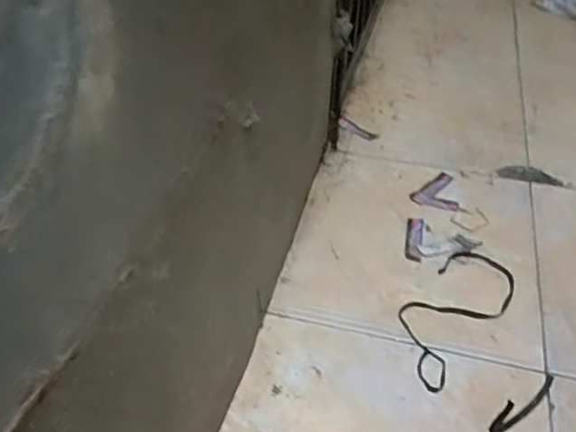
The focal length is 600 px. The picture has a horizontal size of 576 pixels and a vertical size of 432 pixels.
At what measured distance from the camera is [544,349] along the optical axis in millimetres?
751

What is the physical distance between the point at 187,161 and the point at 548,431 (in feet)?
1.710

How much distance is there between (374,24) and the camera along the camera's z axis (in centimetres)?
129.6

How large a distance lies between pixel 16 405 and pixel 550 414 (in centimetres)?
60.7

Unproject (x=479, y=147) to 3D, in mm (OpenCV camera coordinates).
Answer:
(344, -123, 1092)

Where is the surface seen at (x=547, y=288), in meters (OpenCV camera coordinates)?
(0.356, 0.099, 0.834)

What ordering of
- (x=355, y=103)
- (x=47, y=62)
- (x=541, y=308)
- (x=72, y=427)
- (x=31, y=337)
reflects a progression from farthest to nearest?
(x=355, y=103) > (x=541, y=308) > (x=72, y=427) > (x=31, y=337) > (x=47, y=62)

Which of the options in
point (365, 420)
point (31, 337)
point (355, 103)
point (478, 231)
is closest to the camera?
point (31, 337)

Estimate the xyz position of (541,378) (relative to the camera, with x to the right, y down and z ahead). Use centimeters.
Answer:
(30.1, 19.3, 72.1)

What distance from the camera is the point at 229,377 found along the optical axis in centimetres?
59.6

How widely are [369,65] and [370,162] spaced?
1.223 ft

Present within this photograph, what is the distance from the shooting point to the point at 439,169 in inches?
41.28

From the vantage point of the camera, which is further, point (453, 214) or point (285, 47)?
point (453, 214)

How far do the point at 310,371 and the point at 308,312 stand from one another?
9.5 cm

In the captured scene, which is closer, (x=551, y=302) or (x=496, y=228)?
(x=551, y=302)

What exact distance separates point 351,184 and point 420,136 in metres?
0.187

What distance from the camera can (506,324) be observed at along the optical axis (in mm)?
780

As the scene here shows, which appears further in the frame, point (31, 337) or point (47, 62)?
point (31, 337)

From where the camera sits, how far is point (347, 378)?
0.710 metres

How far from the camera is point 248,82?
0.740 metres

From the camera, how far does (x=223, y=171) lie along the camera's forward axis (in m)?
0.491

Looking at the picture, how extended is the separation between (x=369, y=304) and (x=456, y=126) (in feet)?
1.579

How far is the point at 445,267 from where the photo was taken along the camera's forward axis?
848 millimetres
